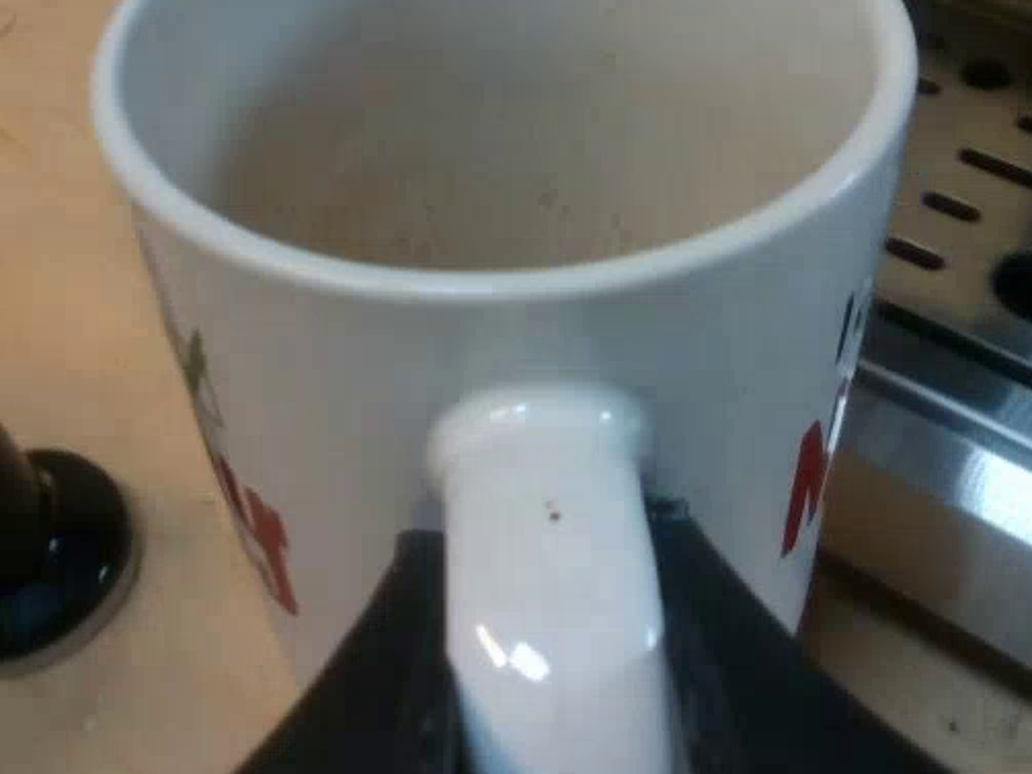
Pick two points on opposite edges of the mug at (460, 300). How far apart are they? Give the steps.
Real span ≈ 7.6 cm
Opposite edges: (139, 230), (848, 385)
Span in the image = √((848 − 139)² + (385 − 230)²) = 726 px
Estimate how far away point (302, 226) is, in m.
0.166
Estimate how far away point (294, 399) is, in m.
0.115
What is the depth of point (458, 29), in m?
0.166
